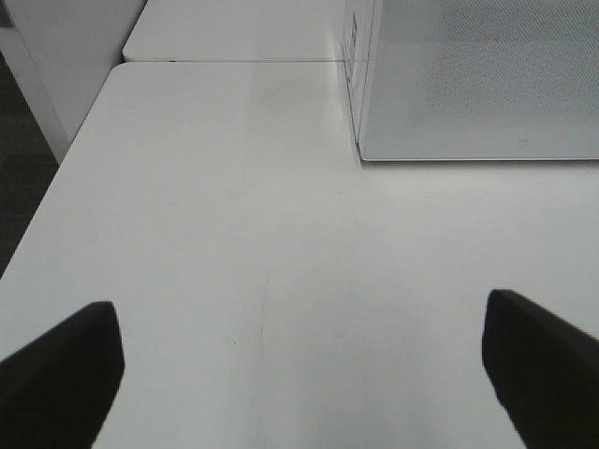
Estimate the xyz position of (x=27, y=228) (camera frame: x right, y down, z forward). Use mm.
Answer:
(-275, 25, 474)

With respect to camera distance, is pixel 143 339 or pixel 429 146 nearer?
pixel 143 339

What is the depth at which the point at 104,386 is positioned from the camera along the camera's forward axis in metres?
0.11

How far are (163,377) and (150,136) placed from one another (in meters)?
0.31

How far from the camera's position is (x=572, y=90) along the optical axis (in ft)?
1.48

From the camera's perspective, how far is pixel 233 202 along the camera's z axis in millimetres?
493

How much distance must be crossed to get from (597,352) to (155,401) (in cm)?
33.4

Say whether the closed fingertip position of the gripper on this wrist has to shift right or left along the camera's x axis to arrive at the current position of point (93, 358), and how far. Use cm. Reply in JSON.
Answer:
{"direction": "left", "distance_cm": 4.6}

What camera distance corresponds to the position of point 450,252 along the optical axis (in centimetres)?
44.6

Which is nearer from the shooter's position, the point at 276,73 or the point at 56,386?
the point at 56,386

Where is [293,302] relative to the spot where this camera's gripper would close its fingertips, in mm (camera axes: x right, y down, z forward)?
(-4, 56, 289)

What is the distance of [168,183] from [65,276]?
5.56 inches

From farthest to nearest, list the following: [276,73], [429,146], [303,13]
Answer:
[303,13] > [276,73] > [429,146]

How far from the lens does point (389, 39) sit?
1.367ft

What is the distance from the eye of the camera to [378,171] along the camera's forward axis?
52.4 cm

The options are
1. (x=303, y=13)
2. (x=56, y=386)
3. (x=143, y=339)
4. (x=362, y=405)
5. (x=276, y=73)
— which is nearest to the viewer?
(x=56, y=386)

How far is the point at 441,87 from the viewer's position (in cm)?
45.1

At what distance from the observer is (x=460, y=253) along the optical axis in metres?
0.44

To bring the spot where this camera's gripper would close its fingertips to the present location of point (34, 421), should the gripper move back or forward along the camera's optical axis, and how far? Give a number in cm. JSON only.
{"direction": "back", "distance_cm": 3.7}

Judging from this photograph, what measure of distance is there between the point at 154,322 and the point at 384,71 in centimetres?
30.8

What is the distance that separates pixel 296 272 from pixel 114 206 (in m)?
0.21

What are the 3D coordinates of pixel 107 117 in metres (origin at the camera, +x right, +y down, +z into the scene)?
(-0.245, -0.112, 0.597)

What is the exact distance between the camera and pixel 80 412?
101 millimetres

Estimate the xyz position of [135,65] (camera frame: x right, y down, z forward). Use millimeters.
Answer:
(-239, -204, 683)

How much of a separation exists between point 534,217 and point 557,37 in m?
0.17

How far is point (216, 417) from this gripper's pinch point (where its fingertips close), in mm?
263
